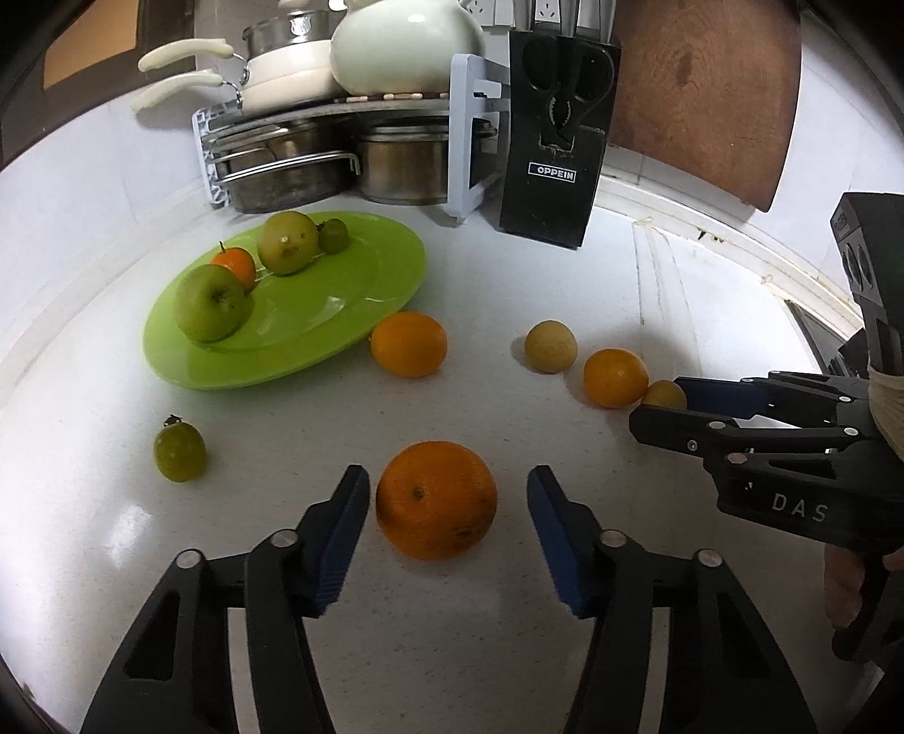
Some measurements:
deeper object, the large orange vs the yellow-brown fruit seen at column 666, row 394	the yellow-brown fruit
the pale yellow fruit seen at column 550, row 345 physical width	30 mm
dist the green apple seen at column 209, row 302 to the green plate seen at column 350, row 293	95 mm
